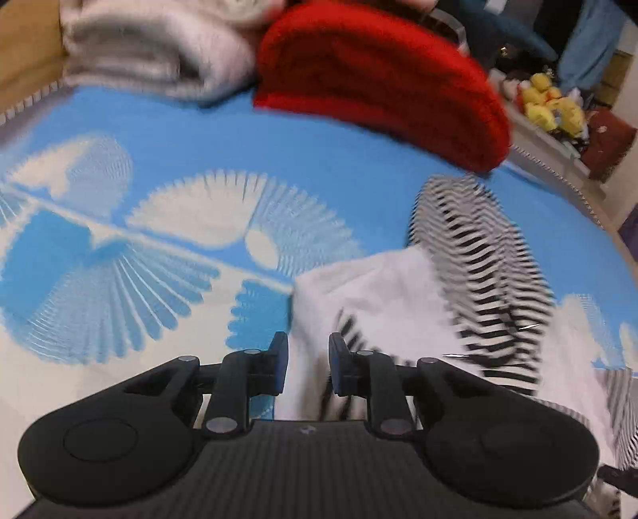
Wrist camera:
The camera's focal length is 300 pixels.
estimated depth of the red knit @ <379, 76>:
447 millimeters.
estimated depth of the spot at pixel <530, 260>:
374 millimeters.
estimated depth of the spot at pixel <201, 437>:
56 millimeters.
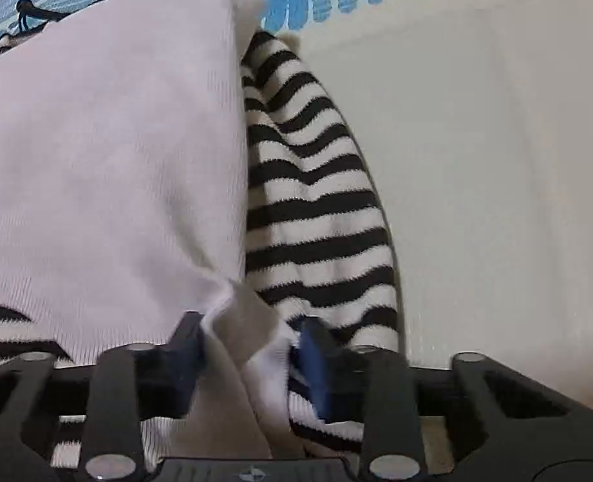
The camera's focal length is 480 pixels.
estimated depth of the spot at pixel <323, 99>:
184 millimeters.
estimated depth of the bed cover @ <547, 168>:
163 millimeters.
estimated depth of the striped sleeve @ <310, 182>:
163 millimeters.
